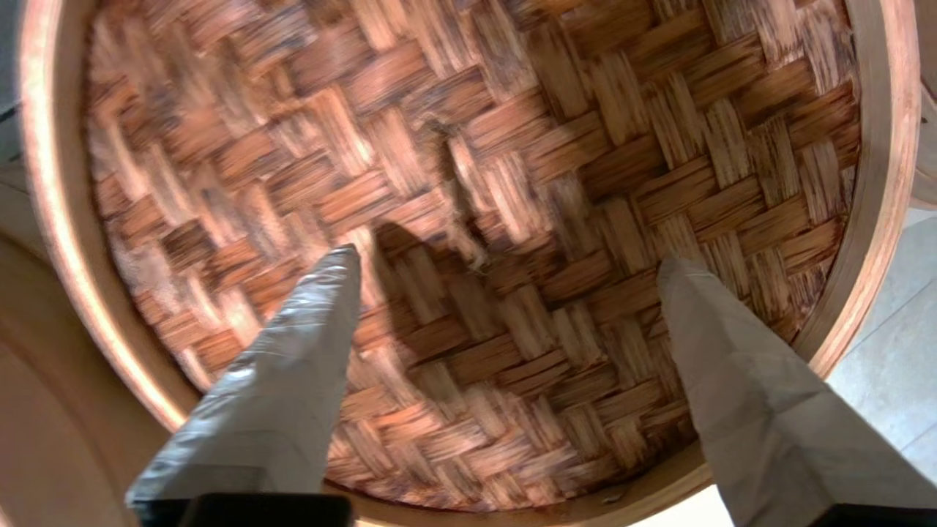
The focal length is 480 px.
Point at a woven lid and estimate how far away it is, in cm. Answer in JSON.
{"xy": [531, 143], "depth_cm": 13.7}
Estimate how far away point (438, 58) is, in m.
0.132
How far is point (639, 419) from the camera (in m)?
0.165
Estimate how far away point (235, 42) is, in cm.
13.5
